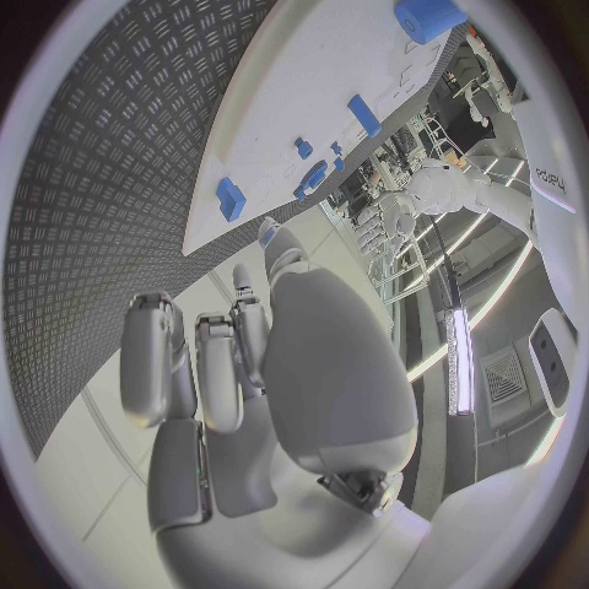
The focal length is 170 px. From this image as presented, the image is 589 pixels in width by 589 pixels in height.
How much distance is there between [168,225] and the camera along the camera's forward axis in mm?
119

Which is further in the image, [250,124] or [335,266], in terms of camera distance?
[335,266]

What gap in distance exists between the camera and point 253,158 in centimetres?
12.3

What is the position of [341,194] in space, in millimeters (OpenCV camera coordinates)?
(638, -968, 1818)

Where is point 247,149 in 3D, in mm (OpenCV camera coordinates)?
(-31, -87, 104)

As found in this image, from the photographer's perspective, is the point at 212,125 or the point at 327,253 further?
the point at 327,253

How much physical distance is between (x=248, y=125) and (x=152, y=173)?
0.064 m

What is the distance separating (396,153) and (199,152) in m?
0.974

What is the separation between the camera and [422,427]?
139.3 centimetres

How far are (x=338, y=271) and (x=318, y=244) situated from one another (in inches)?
9.45

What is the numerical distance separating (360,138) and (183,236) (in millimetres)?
350

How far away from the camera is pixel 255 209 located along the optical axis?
0.242 meters

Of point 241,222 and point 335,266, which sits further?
point 335,266

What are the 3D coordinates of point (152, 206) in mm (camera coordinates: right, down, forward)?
(-97, -50, 89)

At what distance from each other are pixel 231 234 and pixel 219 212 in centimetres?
9.1

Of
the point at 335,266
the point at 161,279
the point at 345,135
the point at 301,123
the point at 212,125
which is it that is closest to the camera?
the point at 212,125

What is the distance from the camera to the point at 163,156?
68 mm

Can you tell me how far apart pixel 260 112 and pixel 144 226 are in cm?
10.6

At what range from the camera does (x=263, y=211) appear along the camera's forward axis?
278 mm

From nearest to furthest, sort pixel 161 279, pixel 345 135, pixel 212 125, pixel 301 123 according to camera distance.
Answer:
1. pixel 212 125
2. pixel 301 123
3. pixel 161 279
4. pixel 345 135

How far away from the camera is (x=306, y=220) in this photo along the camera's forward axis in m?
1.310

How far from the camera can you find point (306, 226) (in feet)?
4.297

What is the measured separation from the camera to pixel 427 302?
233.9cm
